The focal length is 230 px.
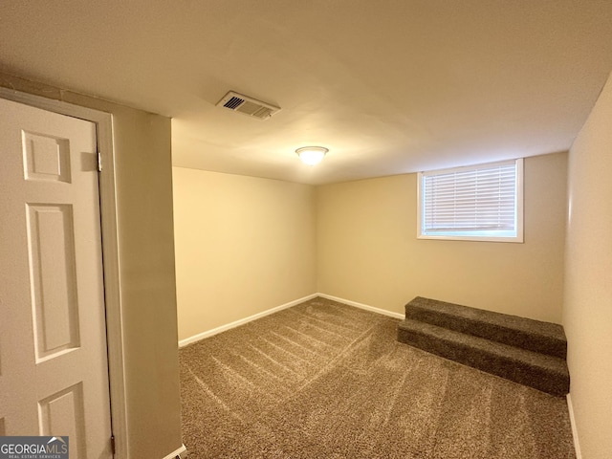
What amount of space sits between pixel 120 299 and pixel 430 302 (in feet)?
11.1

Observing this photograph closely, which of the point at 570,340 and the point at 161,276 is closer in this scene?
the point at 161,276

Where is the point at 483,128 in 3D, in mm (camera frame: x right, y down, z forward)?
(1332, -758, 1761)

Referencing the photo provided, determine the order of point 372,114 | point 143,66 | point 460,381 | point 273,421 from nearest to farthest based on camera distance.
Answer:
point 143,66 → point 372,114 → point 273,421 → point 460,381

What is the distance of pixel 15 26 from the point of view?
30.2 inches

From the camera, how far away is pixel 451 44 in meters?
0.89

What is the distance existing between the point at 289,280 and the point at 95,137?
3.44m

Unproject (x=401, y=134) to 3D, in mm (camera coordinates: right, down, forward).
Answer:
(761, -761, 1874)

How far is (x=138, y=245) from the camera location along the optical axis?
141 centimetres

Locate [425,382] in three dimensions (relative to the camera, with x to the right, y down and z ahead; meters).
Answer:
(1.12, 1.44, 2.20)

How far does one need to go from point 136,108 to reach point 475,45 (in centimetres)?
173

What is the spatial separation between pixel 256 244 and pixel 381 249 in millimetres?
2037

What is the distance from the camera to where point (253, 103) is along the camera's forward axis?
133 centimetres

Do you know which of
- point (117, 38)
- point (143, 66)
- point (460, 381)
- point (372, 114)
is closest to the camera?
point (117, 38)

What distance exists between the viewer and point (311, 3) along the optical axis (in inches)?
28.0

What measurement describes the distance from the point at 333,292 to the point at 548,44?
416 cm

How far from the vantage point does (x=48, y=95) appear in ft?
3.72

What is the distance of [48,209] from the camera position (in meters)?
1.10

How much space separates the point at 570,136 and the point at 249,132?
2597 millimetres

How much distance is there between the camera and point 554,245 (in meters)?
2.52

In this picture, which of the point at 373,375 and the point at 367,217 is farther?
the point at 367,217

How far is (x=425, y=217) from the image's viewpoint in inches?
136

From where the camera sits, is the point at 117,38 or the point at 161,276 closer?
the point at 117,38
